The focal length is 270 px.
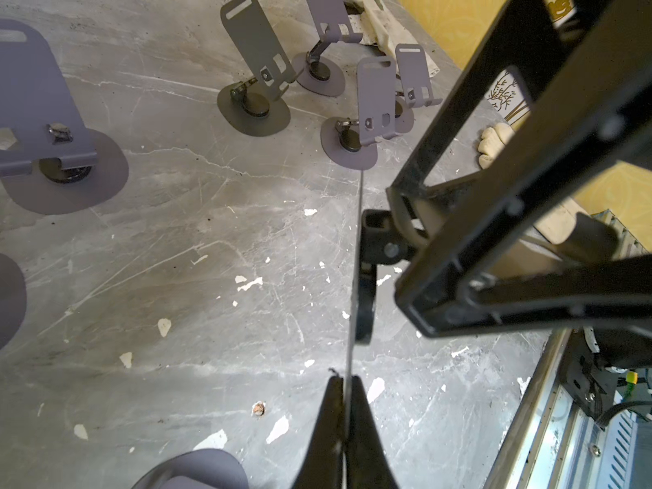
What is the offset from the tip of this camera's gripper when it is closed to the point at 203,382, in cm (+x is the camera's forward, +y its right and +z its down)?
(12.2, -9.9, 5.2)

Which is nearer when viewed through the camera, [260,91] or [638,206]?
[260,91]

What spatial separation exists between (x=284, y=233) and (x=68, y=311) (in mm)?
175

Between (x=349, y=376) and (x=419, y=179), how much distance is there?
0.084 metres

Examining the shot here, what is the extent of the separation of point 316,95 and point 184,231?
0.254m

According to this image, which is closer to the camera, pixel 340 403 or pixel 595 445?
pixel 340 403

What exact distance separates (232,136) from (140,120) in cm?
8.8

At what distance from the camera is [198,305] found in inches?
9.37

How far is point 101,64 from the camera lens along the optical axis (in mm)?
298

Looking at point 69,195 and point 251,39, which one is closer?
point 69,195

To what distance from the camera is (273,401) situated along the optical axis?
22.8 cm

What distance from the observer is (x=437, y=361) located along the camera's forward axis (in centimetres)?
28.6

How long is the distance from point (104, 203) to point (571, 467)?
52.2 centimetres

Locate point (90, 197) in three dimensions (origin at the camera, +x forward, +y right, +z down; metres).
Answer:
(0.244, -0.202, -0.038)

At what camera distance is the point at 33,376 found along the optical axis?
0.632ft

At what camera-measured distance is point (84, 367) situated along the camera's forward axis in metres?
0.202

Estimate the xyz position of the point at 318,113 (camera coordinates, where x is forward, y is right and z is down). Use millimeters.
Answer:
(371, -10, -169)

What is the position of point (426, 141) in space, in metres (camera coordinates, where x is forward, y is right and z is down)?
(0.114, 0.044, -0.042)

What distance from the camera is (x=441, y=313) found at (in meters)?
0.081

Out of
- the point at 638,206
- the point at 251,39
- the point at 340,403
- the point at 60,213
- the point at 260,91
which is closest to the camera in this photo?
the point at 340,403

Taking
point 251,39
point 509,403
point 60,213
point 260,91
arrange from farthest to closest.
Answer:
point 260,91 > point 509,403 > point 251,39 > point 60,213

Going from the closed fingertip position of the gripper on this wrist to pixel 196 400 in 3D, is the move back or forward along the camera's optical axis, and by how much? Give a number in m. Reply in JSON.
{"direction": "forward", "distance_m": 0.117}

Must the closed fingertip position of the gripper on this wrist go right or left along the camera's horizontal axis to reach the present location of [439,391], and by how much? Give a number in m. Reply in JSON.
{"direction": "right", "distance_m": 0.111}

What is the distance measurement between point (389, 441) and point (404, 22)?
68.5cm

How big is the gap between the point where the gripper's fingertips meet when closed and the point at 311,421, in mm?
162

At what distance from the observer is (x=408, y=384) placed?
0.268 meters

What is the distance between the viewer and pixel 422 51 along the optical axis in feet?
1.220
